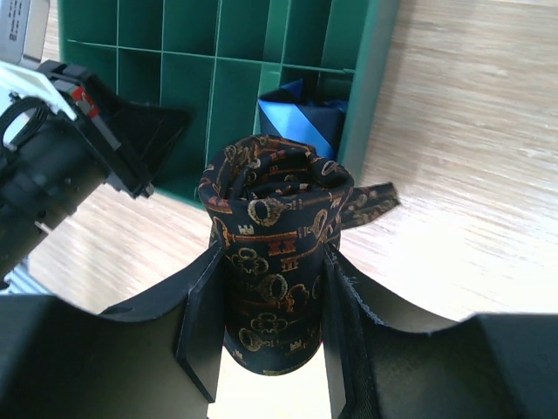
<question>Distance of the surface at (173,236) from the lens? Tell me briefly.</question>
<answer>42.5 centimetres, roughly.</answer>
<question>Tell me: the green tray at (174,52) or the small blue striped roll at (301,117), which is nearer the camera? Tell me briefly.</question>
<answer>The small blue striped roll is closer.</answer>
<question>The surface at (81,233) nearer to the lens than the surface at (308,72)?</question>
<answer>no</answer>
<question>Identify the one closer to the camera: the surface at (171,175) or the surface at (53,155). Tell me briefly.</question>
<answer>The surface at (53,155) is nearer the lens.</answer>
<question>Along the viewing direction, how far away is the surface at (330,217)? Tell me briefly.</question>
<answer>Depth: 11.2 centimetres.</answer>
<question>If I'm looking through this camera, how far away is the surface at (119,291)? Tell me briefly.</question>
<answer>About 50.9 centimetres.</answer>
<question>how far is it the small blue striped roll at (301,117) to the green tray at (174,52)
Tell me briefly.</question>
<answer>Roughly 16.1 centimetres in a straight line.</answer>
